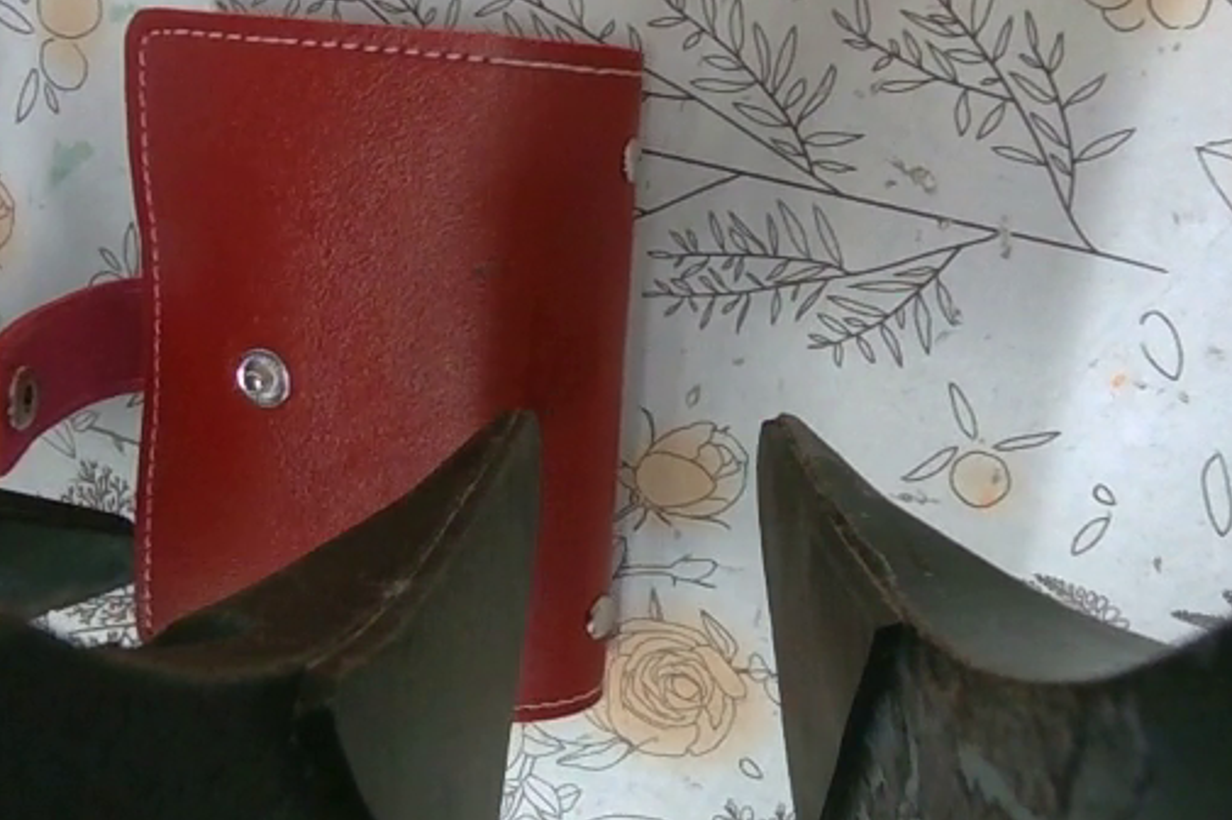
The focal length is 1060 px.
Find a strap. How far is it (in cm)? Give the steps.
Position in the image: (62, 359)
Edge pixels: (23, 315), (81, 408)
Size in pixels = √((81 − 23)² + (408 − 315)²) = 110 px
Real size ≈ 1.7 cm
Distance = focal length × real size ÷ size in pixels = 1060 × 1.7 ÷ 110 = 16.4 cm
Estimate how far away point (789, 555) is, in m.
0.114
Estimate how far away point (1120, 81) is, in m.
0.151
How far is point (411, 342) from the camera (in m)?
0.155
